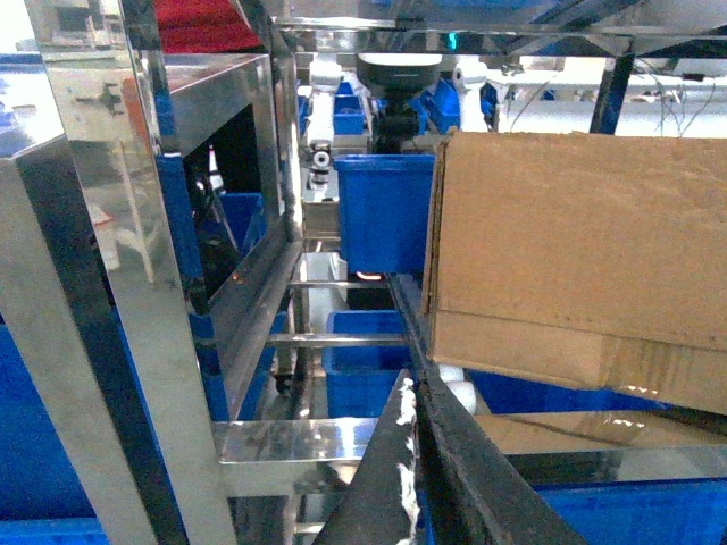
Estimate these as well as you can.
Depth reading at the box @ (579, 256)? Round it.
0.35 meters
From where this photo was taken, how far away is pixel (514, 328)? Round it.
0.39 meters
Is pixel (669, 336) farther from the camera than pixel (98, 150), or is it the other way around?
Pixel (669, 336)
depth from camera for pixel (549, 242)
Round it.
0.35 meters
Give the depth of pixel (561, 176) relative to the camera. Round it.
0.34 meters
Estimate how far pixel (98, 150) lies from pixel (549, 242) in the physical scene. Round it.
0.30 meters
